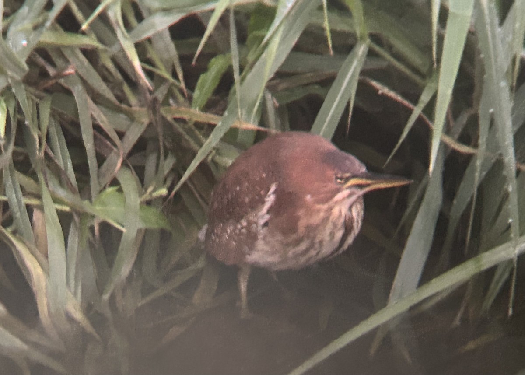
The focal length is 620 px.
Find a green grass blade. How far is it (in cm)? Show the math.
Pixel: (420, 236)
Edges: (394, 302), (442, 149)
Size in the image = √((442 - 394)² + (302 - 149)²) = 160 px
True size ≈ 11.3 cm
Depth = focal length × true size / size in the image = 620 × 11.3 / 160 = 43.8 cm
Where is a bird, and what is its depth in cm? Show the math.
Pixel: (288, 205)
Edges: (204, 248), (406, 178)
Size in the image = √((406 - 204)² + (248 - 178)²) = 214 px
True size ≈ 15.1 cm
Depth = focal length × true size / size in the image = 620 × 15.1 / 214 = 43.7 cm
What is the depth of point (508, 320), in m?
0.454
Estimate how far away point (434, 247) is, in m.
0.449
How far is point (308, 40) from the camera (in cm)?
45.8
